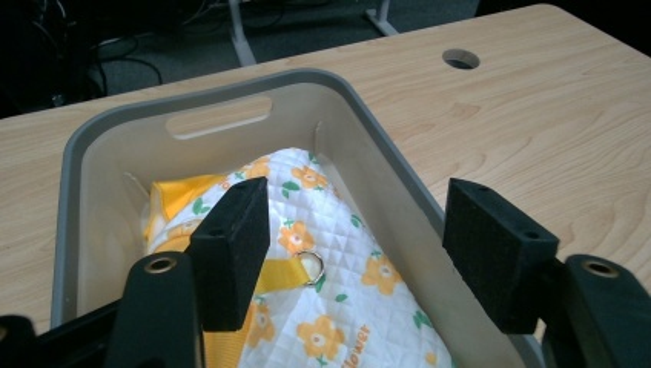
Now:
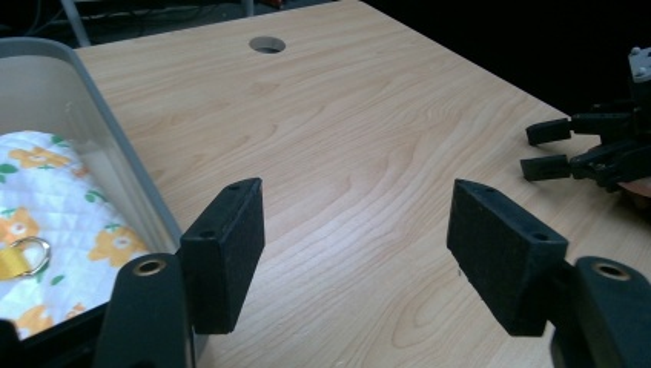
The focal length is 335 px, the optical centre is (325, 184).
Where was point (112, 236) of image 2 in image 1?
[378, 264]
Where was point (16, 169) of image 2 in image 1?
[298, 188]
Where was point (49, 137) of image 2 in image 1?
[307, 154]
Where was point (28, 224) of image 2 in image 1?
[304, 237]
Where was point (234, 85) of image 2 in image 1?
[435, 104]
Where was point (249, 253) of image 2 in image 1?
on the gripper
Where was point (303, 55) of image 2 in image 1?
[500, 74]
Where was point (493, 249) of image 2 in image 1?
on the gripper
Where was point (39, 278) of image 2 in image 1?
[317, 288]
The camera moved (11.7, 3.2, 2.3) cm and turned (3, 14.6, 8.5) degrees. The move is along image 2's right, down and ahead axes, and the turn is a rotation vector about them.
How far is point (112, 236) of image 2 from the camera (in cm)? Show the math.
In image 1: (378, 264)
Lens distortion: small
Without the rotation = (378, 264) rotated by (-3, -14.6, -8.5) degrees = (305, 279)
Parallax in x = 305 - 112 = 193 px
Pixels from centre = 305 - 325 = -20 px
Depth = (focal length * move right - pixels from centre * move ahead) / parallax = (335 * 11.7 - (-20) * 2.3) / 193 = (3919.5 - (-46)) / 193 = 3965.5 / 193 = 20.5 cm
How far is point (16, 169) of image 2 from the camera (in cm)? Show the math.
In image 1: (298, 188)
Lens distortion: small
Without the rotation = (298, 188) rotated by (-3, -14.6, -8.5) degrees = (211, 217)
Parallax in x = 211 - 16 = 195 px
Pixels from centre = 211 - 325 = -114 px
Depth = (focal length * move right - pixels from centre * move ahead) / parallax = (335 * 11.7 - (-114) * 2.3) / 195 = (3919.5 - (-262.2)) / 195 = 4181.7 / 195 = 21.4 cm
